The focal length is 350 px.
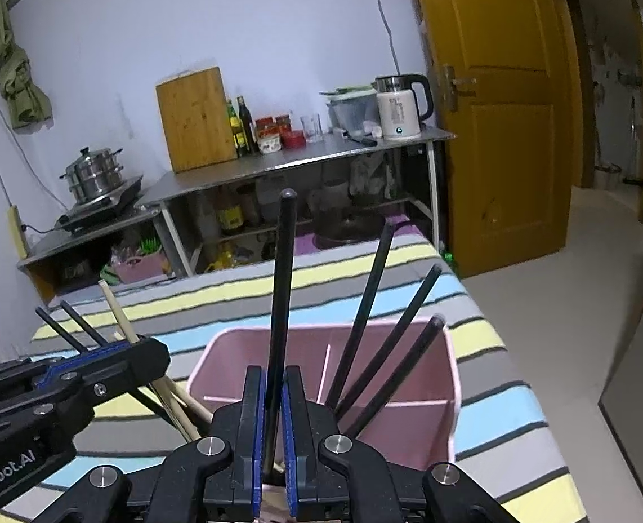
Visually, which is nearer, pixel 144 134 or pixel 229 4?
pixel 229 4

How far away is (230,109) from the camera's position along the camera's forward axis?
139.8 cm

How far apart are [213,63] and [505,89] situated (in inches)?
50.60

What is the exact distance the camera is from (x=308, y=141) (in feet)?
4.771

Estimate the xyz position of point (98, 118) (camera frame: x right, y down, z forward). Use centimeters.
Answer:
(-103.7, -72.6, 131.2)

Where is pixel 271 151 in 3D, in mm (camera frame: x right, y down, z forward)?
(-199, -463, 1399)

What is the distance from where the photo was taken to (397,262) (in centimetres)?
51.9

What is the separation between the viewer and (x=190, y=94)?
1331 mm

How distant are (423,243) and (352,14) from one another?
1.337 metres

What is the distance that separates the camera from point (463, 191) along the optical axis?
139.6cm

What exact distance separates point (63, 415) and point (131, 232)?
131.6 cm

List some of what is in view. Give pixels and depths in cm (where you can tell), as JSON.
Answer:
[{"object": "pink holder", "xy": [422, 380], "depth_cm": 20.6}, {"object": "black chopstick", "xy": [281, 295]}]

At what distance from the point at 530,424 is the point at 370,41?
1.629 meters

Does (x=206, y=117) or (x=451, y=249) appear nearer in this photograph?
(x=206, y=117)

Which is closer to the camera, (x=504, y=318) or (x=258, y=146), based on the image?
(x=504, y=318)

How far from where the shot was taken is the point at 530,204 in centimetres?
150.2

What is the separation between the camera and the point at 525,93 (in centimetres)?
123.2

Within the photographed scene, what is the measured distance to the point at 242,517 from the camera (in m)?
0.060
